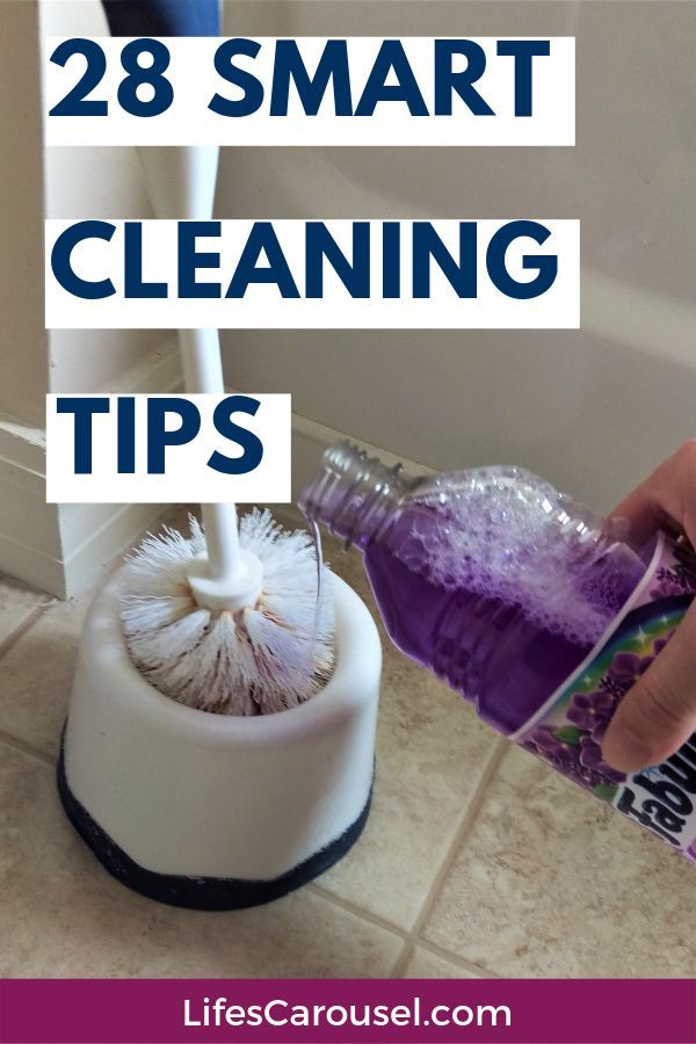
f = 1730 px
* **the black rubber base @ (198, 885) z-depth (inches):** 31.2
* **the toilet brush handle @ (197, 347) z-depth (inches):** 27.8
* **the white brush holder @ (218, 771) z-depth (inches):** 29.3
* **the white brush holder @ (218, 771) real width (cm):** 14.0
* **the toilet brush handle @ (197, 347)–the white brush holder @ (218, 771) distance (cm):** 18.4
